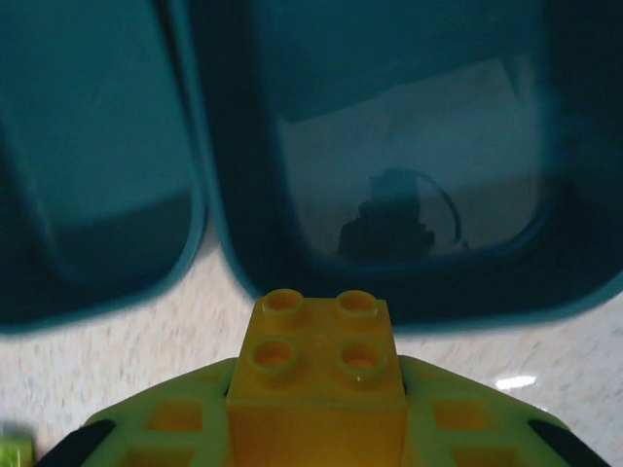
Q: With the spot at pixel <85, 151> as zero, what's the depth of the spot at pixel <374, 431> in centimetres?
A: -17.0
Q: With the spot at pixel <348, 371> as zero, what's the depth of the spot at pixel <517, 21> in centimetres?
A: 11.0
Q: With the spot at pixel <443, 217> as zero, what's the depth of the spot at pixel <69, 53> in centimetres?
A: 3.1
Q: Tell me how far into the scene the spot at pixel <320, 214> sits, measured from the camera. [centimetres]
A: 21.0
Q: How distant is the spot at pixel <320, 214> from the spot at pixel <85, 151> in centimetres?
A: 15.3
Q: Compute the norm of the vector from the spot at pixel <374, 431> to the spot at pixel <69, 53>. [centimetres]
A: 26.9
